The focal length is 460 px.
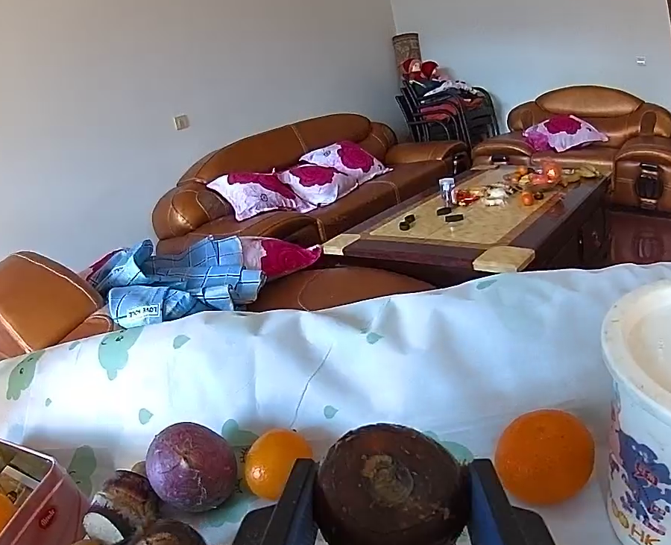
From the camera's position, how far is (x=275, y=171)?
9.424 ft

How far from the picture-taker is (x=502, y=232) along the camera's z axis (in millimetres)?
1437

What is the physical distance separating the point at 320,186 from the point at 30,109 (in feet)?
5.864

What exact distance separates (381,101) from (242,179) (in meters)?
2.119

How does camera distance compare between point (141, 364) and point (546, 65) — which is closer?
point (141, 364)

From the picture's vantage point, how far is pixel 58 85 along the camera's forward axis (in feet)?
7.013

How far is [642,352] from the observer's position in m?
0.129

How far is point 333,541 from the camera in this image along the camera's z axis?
9.7 centimetres

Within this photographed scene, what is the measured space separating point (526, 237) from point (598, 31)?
304.1 cm

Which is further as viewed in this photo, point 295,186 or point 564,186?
point 295,186

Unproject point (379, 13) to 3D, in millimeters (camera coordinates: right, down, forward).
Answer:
(345, -2597, 4012)

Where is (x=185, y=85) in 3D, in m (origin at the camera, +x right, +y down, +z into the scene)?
(-1.005, -1.264, 2.756)

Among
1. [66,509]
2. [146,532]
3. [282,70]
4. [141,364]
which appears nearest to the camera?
[146,532]

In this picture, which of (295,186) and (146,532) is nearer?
(146,532)

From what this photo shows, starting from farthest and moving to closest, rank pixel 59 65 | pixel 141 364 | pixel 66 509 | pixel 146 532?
pixel 59 65 → pixel 141 364 → pixel 66 509 → pixel 146 532

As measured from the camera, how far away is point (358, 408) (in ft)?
0.810

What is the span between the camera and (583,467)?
169 millimetres

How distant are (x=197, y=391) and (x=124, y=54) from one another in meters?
2.863

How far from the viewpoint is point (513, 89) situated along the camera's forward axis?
3729 millimetres

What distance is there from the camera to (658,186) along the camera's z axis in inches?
93.93

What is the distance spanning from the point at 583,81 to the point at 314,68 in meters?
2.258

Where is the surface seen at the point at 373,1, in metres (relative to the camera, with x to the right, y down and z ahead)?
(0.288, -2.706, 3.962)

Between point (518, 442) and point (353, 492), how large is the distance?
0.122 m
